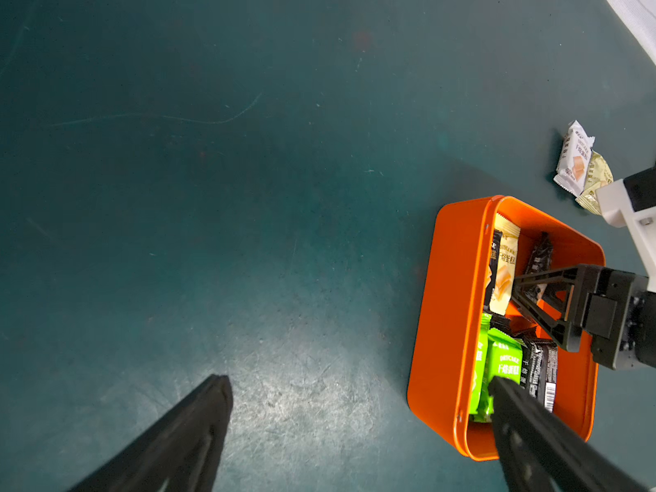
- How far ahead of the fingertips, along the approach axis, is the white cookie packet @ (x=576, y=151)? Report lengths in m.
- 0.290m.
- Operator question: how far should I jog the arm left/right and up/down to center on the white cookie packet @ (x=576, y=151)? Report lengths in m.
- Right 0.268m; up 0.026m.
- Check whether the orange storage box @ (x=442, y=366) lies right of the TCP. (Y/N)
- Y.
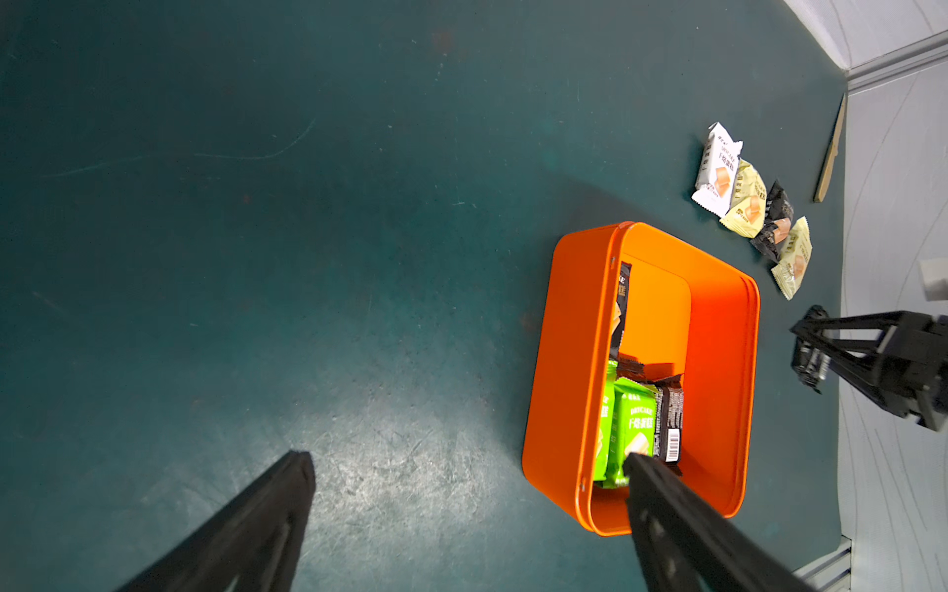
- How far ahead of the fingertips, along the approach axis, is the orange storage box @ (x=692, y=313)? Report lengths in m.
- 0.214m.
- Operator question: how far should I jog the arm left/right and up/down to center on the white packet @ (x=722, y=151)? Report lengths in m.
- Right 0.261m; up 0.053m.
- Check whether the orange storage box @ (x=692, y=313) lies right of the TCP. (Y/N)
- Y.
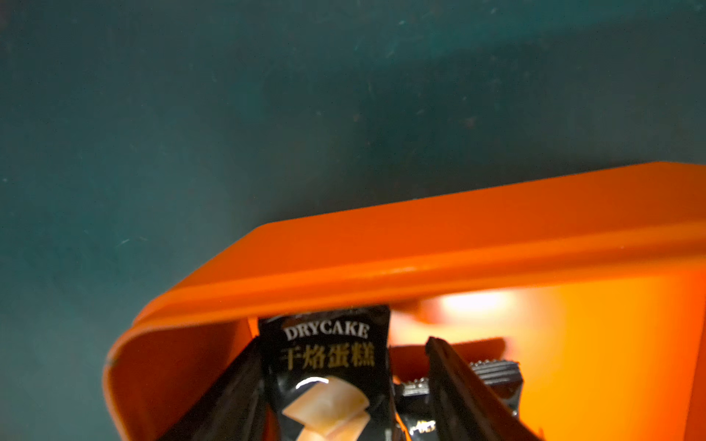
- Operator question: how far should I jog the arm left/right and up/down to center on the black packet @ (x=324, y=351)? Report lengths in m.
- Left 0.008m; up 0.019m.
